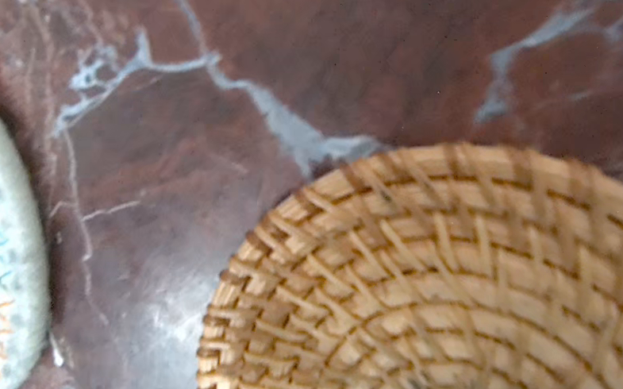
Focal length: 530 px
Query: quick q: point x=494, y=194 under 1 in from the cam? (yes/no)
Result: no
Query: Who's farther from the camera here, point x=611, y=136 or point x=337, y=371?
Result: point x=337, y=371
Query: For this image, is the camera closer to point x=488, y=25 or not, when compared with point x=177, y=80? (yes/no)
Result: yes
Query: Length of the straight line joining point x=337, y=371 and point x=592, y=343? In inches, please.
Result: around 1.7 in
